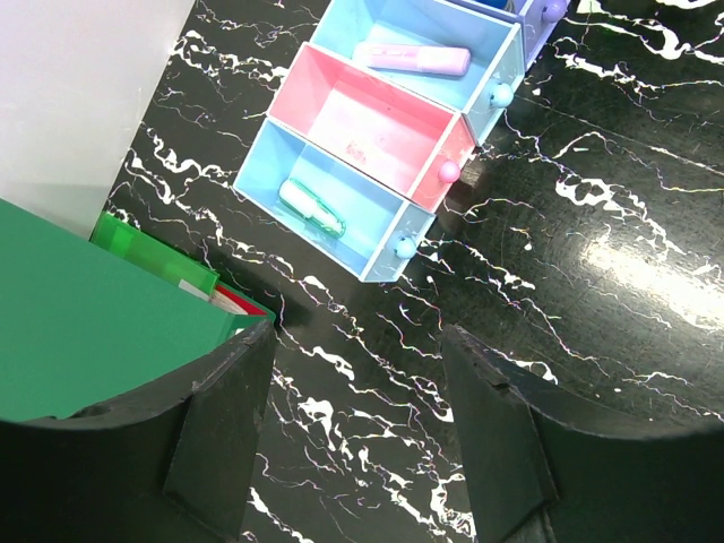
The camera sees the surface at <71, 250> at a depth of forty-three centimetres.
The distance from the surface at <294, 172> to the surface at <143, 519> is forty-three centimetres.
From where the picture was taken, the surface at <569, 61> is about thirty-seven centimetres away.
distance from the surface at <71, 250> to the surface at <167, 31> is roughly thirty-one centimetres
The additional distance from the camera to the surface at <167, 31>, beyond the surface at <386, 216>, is twelve centimetres.
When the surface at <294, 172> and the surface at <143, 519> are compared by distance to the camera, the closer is the surface at <143, 519>.
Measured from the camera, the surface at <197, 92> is fifty-four centimetres away.
